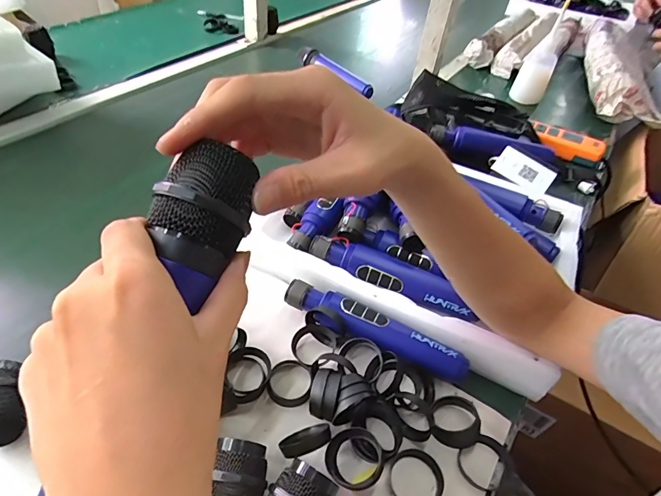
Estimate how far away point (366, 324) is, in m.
0.394
